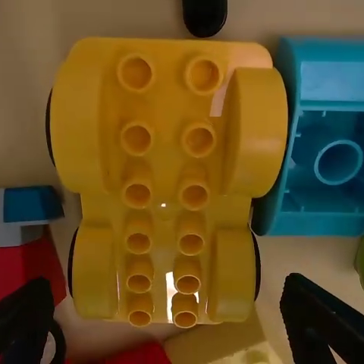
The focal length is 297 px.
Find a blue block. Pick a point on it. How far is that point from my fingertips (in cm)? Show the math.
Where the fingertips would meet: pixel (168, 292), depth: about 9.5 cm
Blue block: pixel (331, 220), depth: about 9.3 cm
Ahead = object depth - fingertip depth = 9.3 - 9.5 = -0.2 cm
Right of the fingertips: about 5.2 cm
Down from the fingertips: about -2.3 cm
Straight-line distance = sqrt(ahead^2 + right^2 + down^2) = sqrt((-0.2)^2 + 5.2^2 + (-2.3)^2) = 5.7 cm
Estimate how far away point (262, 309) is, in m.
0.136
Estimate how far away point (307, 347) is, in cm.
8.0
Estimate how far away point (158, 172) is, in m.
0.085
